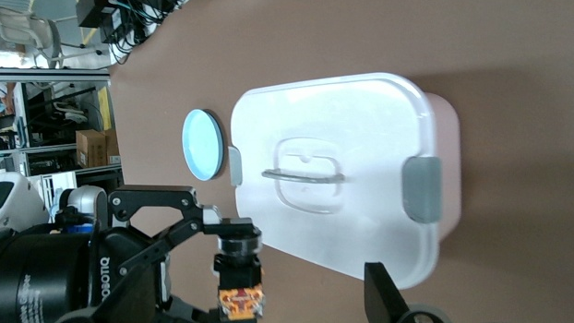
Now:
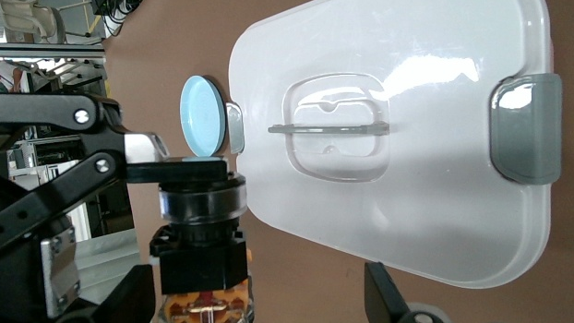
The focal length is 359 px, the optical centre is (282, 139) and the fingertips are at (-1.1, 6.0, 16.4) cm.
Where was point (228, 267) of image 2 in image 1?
[252, 277]
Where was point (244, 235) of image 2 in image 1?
[259, 260]
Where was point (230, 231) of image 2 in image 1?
[253, 258]
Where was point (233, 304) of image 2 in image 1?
[254, 296]
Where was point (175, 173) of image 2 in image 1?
[228, 230]
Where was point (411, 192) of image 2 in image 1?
[358, 223]
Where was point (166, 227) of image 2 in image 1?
[219, 255]
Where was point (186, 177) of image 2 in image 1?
[233, 232]
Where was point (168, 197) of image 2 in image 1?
[222, 241]
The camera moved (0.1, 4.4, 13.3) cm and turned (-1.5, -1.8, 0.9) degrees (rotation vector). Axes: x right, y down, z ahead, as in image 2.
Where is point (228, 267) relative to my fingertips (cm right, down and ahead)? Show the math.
In image 1: (252, 277)
Lens distortion: too large to triangulate
Depth: about 14.4 cm
Right of the camera = (x - centre x) * depth / focal length = (228 - 282) * 14.4 / 359 = -2.2 cm
Down from the camera = (y - centre y) * depth / focal length = (267 - 139) * 14.4 / 359 = 5.1 cm
Offset = (right, down, depth) - fingertips = (-2.2, 5.1, 14.4) - (-1.1, 6.0, 16.4) = (-1.1, -0.9, -2.0) cm
Between the fingers? maybe
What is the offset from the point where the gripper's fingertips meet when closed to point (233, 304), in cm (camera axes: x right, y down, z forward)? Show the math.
In image 1: (254, 296)
Lens distortion: small, but the parallax is too slight for a reliable depth
Depth: about 14.5 cm
Right of the camera = (x - centre x) * depth / focal length = (233 - 282) * 14.5 / 359 = -2.0 cm
Down from the camera = (y - centre y) * depth / focal length = (304 - 139) * 14.5 / 359 = 6.7 cm
Offset = (right, down, depth) - fingertips = (-2.0, 6.7, 14.5) - (-1.1, 6.0, 16.4) = (-0.9, 0.7, -1.9) cm
Between the fingers? yes
